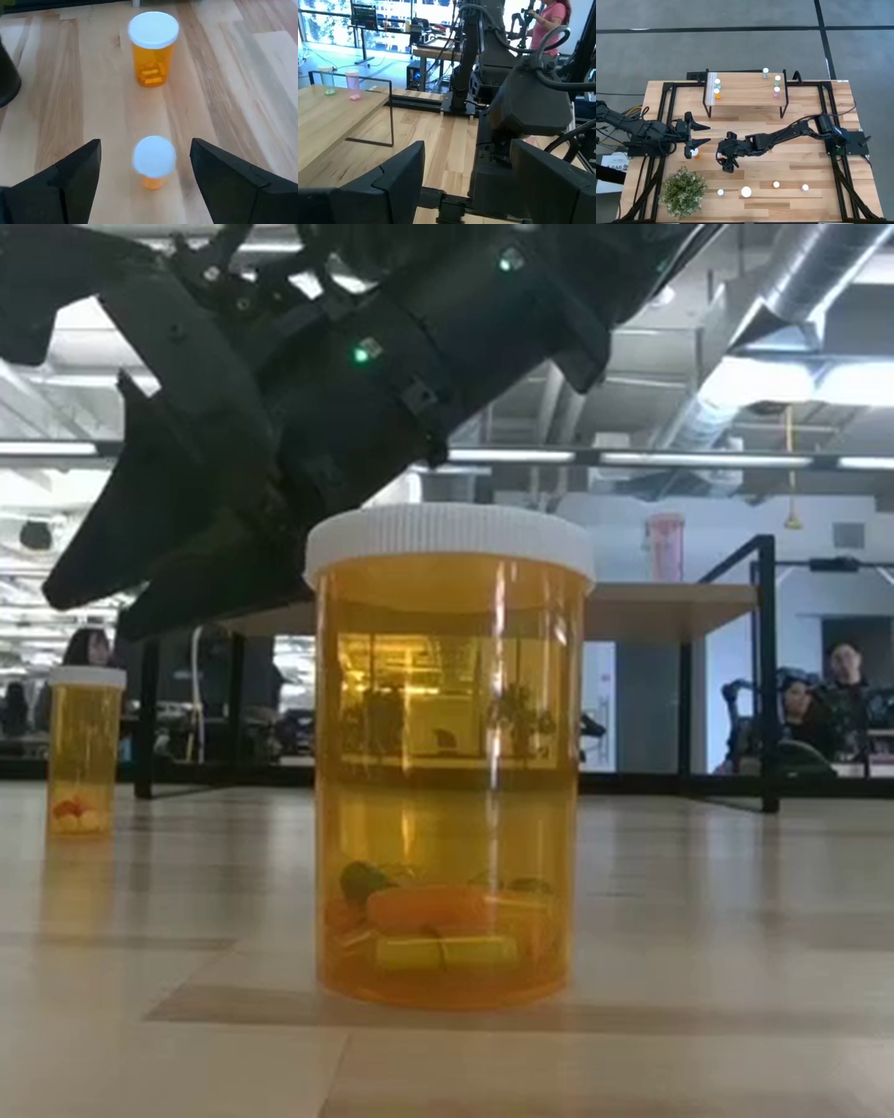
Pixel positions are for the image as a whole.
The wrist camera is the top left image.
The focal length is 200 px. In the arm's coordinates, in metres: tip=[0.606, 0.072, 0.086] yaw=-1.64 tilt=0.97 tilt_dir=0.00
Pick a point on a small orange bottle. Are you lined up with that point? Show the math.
Small orange bottle: at (153, 162)
Spot straight below the gripper: (148, 161)
Offset right in the image ≈ 0.003 m
Offset up in the image ≈ -0.001 m
Image right, in the arm's axes = (cos(yaw), sin(yaw)) = (cos(-1.64), sin(-1.64)) = (-0.069, -0.998)
Image up, in the arm's axes = (-sin(yaw), cos(yaw)) = (0.998, -0.069)
Move = offset right * image right + offset up * image up = 0.003 * (-0.069, -0.998) + (-0.001) * (0.998, -0.069) = (-0.001, -0.003) m
Target = tip + move = (0.606, 0.072) + (-0.001, -0.003) = (0.605, 0.069) m
Distance to move = sqrt((-0.001)^2 + (-0.003)^2) = 0.003 m
Lined up (within 0.02 m)? 0.003 < 0.02, so yes
